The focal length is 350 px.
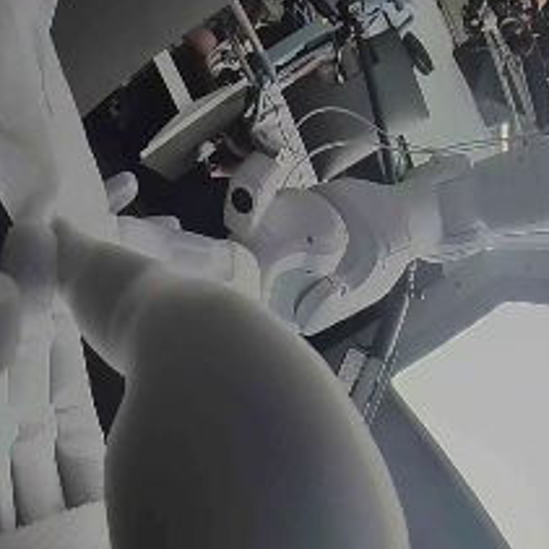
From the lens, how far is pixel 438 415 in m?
1.88

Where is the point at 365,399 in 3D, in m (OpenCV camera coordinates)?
(0.193, 0.192, 0.710)

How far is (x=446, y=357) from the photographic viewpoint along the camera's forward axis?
2.17 meters

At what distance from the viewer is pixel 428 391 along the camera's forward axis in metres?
2.06

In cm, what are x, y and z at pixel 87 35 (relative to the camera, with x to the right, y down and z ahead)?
(-24.4, -29.5, 42.8)

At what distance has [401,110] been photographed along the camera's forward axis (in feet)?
4.95

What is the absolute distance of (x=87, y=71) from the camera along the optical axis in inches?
19.80

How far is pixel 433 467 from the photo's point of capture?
5.575ft

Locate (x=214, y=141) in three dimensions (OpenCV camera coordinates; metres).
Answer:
(-0.317, -0.621, 2.008)

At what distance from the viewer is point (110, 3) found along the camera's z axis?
410mm

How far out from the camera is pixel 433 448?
5.636 feet

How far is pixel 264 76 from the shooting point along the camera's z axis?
52.33 inches
